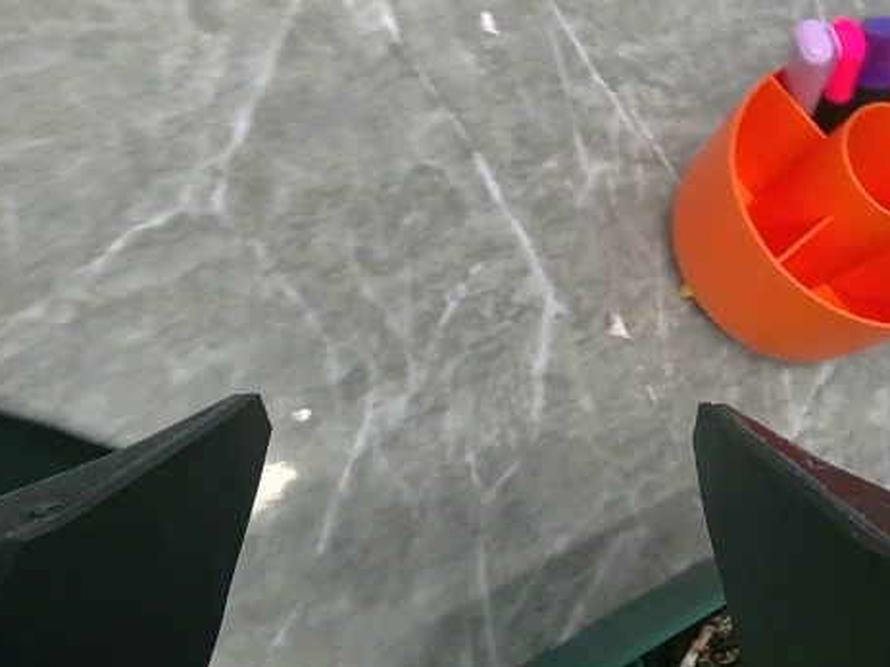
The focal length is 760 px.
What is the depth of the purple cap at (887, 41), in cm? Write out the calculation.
Actual size ≈ 3.4 cm
Endpoints: (884, 86), (889, 15)
Size in pixels = √((889 - 884)² + (86 - 15)²) = 71 px
Depth = focal length × actual size / size in pixels = 760 × 3.4 / 71 = 36.4 cm
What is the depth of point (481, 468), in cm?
38.6
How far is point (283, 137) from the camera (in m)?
0.40
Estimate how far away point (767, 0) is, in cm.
51.0
